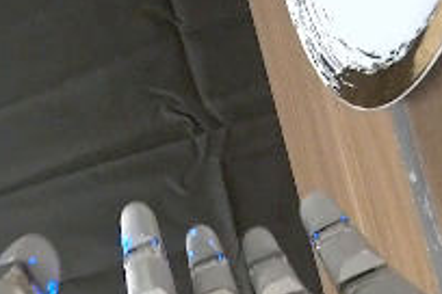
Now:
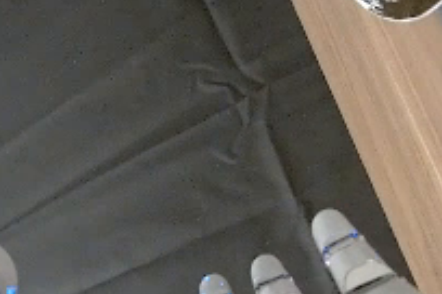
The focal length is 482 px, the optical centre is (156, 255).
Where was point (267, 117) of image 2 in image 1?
[222, 156]
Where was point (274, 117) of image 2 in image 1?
[228, 157]
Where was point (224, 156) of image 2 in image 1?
[176, 185]
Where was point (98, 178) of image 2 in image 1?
[48, 182]
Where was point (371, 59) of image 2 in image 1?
[324, 127]
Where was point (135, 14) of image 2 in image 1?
[109, 26]
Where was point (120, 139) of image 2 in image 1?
[76, 147]
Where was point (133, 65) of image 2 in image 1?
[100, 77]
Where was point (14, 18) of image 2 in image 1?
out of view
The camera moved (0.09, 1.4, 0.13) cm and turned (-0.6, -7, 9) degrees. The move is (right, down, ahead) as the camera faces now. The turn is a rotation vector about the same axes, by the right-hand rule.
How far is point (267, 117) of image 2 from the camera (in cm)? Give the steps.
In image 1: (222, 156)
Lens distortion: small, but non-square pixels can throw off triangulation
Depth by eye ≈ 50.3 cm
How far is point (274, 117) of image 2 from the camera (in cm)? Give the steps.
In image 1: (228, 157)
Lens distortion: small, but non-square pixels can throw off triangulation
Depth by eye ≈ 50.2 cm
